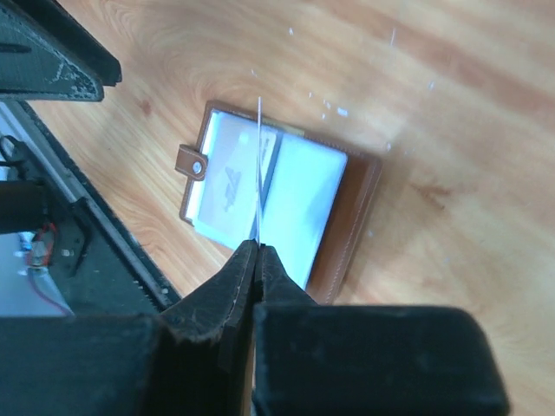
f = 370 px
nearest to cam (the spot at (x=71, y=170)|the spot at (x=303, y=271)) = the spot at (x=303, y=271)
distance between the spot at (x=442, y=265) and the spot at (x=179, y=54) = 0.265 meters
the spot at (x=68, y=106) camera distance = 0.421 meters
